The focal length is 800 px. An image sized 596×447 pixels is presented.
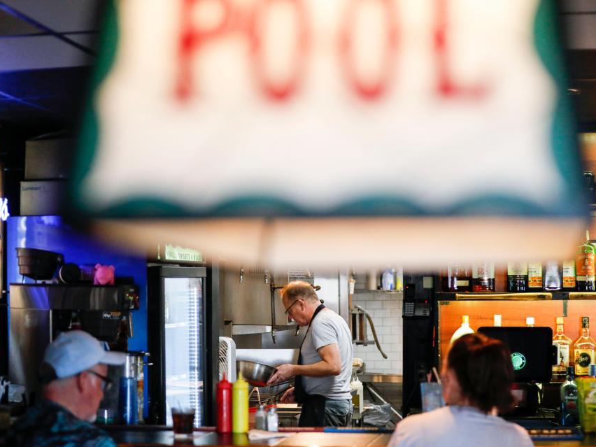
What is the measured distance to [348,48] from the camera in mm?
1362

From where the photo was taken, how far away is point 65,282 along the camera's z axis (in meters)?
5.76

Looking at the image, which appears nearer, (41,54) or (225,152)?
(225,152)

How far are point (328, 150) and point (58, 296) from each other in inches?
185

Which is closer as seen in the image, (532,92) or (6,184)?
(532,92)

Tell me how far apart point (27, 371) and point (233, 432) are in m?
2.66

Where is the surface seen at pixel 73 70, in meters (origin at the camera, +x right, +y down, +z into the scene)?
(-1.30, -0.89, 4.61)

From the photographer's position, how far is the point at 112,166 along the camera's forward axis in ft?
4.69

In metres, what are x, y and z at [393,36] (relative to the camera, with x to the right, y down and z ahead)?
(0.16, -0.32, 1.35)

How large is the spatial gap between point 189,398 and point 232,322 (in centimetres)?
185

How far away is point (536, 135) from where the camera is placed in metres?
1.29

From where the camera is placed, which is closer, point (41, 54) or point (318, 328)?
point (41, 54)

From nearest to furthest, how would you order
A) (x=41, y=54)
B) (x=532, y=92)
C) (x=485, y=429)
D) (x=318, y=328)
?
1. (x=532, y=92)
2. (x=485, y=429)
3. (x=41, y=54)
4. (x=318, y=328)

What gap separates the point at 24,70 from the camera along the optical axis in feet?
15.2

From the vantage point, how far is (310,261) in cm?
152

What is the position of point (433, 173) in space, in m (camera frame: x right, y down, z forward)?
(0.22, -0.08, 1.31)

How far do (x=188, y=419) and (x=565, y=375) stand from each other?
280 centimetres

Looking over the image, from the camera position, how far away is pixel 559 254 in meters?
1.37

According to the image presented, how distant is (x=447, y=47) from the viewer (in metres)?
1.34

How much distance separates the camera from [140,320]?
19.5ft

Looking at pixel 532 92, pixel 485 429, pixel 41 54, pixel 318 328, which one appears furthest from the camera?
pixel 318 328

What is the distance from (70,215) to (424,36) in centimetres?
70

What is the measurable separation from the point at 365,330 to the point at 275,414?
7.13 m
